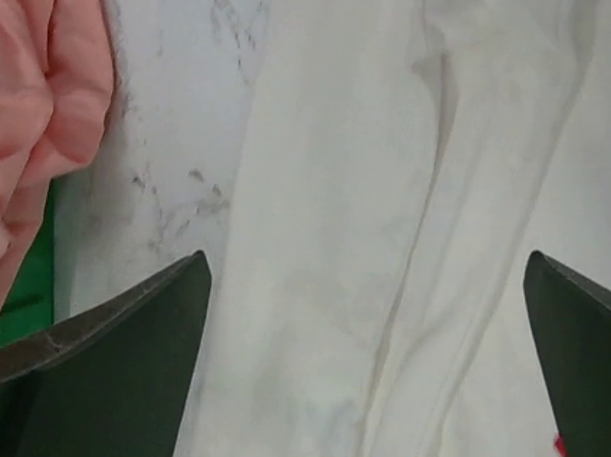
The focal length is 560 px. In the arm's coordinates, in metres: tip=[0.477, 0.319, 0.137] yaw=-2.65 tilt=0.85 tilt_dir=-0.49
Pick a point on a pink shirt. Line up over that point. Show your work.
Pink shirt: pixel (23, 91)
Where the gripper would land: (512, 195)
Error right in the picture ≈ -0.311 m
Error up in the picture ≈ 0.045 m
Picture right, in the arm's axes = (cos(yaw), sin(yaw)) = (cos(-2.65), sin(-2.65)) = (-0.882, -0.472)
Picture up, in the arm's axes = (-sin(yaw), cos(yaw)) = (0.472, -0.882)
Move = error right * picture right + error up * picture up = -0.311 * (-0.882, -0.472) + 0.045 * (0.472, -0.882) = (0.296, 0.107) m
Target = tip + move = (0.477, 0.319) + (0.296, 0.107) = (0.773, 0.426) m
Length of the move = sqrt(0.296^2 + 0.107^2) = 0.315 m
Lined up already (within 0.02 m)? 0.315 >= 0.02, so no
